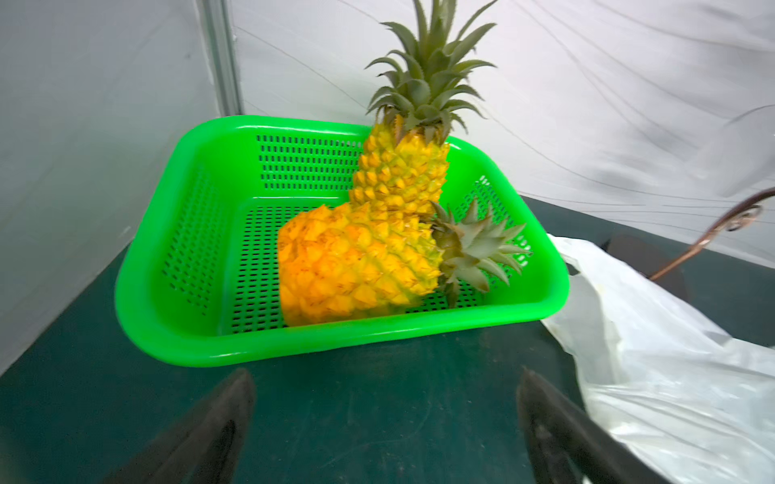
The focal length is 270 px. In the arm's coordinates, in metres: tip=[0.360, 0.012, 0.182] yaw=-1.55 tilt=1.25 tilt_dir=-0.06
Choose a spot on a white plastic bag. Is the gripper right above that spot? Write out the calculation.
White plastic bag: pixel (676, 385)
Going straight down, the gripper lands at: (336, 458)
Gap right in the picture: about 0.279 m
Gap up in the picture: about 0.043 m
Picture right, in the arm's axes = (cos(yaw), sin(yaw)) = (cos(-1.55), sin(-1.55)) = (0.021, -1.000)
Picture up, in the arm's axes = (-sin(yaw), cos(yaw)) = (1.000, 0.021)
Move = gap right * picture right + gap up * picture up = 0.279 * (0.021, -1.000) + 0.043 * (1.000, 0.021) = (0.049, -0.278) m
Goal = tip + move = (0.360, 0.012) + (0.049, -0.278) = (0.409, -0.266) m
Length of the move = sqrt(0.049^2 + (-0.278)^2) = 0.282 m
Lined up (within 0.02 m)? 0.282 >= 0.02, so no
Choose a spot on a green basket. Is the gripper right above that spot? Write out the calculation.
Green basket: pixel (251, 170)
Going straight down, the gripper lands at: (336, 458)
Gap right in the picture: about -0.140 m
Gap up in the picture: about 0.262 m
Picture right, in the arm's axes = (cos(yaw), sin(yaw)) = (cos(-1.55), sin(-1.55)) = (0.021, -1.000)
Picture up, in the arm's axes = (-sin(yaw), cos(yaw)) = (1.000, 0.021)
Move = gap right * picture right + gap up * picture up = -0.140 * (0.021, -1.000) + 0.262 * (1.000, 0.021) = (0.259, 0.146) m
Goal = tip + move = (0.360, 0.012) + (0.259, 0.146) = (0.619, 0.158) m
Length of the move = sqrt(0.259^2 + 0.146^2) = 0.297 m
Lined up (within 0.02 m)? 0.297 >= 0.02, so no
